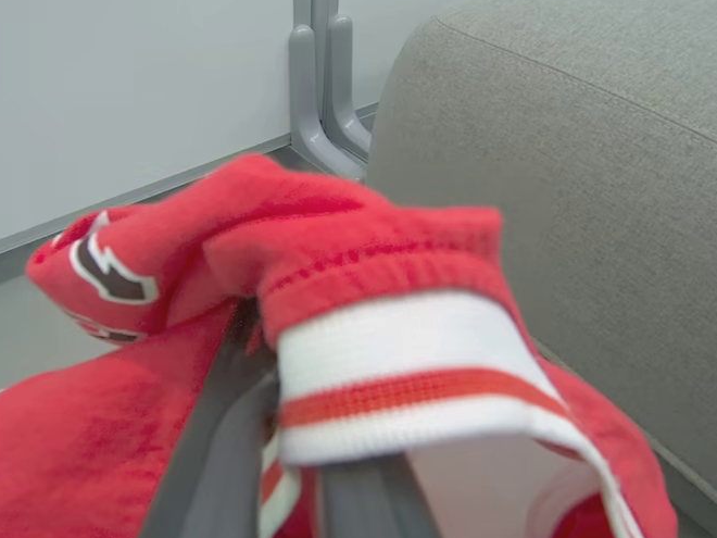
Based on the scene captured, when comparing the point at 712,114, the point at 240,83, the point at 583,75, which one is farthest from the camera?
the point at 240,83

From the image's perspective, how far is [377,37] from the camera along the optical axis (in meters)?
0.800

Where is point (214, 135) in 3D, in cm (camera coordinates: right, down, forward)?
(-19.5, -18.4, 70.5)

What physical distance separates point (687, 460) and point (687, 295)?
0.134 m

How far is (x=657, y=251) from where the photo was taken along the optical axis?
0.379m

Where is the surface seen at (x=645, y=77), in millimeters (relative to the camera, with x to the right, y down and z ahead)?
(197, -132, 394)

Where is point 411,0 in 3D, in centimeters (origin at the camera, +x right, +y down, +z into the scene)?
(7.9, -40.1, 80.3)

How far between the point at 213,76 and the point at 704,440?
0.609m

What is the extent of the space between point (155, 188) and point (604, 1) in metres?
0.535

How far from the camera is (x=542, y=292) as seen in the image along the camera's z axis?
1.517 ft

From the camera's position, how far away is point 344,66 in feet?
2.526

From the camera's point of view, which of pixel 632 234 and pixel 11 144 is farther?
pixel 11 144

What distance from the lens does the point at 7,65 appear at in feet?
1.584

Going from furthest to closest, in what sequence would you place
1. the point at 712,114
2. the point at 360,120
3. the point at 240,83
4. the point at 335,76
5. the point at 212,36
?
1. the point at 360,120
2. the point at 335,76
3. the point at 240,83
4. the point at 212,36
5. the point at 712,114

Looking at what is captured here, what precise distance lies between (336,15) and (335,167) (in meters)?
0.208

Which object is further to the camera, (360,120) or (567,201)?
(360,120)

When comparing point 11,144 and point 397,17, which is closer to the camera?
point 11,144

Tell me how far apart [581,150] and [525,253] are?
9.5 centimetres

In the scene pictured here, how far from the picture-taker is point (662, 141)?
14.72 inches

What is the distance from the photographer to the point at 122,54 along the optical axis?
1.832 ft

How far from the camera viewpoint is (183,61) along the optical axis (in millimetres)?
613

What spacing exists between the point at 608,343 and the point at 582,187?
0.121 m

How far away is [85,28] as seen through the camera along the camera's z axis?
51.6 centimetres
